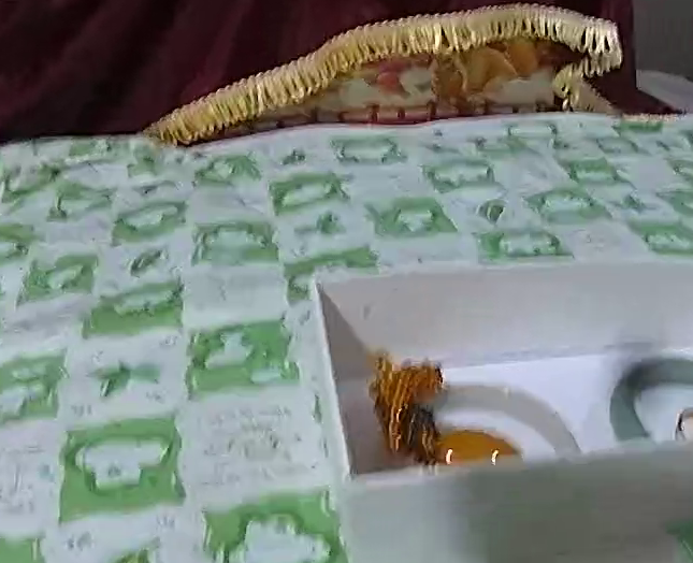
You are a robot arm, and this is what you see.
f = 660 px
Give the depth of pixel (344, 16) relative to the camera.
17.7 inches.

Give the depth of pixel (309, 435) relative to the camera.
8.9 inches.

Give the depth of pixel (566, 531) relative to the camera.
6.7 inches.

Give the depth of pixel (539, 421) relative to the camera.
8.8 inches.

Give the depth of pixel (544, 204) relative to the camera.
14.7 inches.

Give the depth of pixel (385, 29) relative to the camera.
18.0 inches.

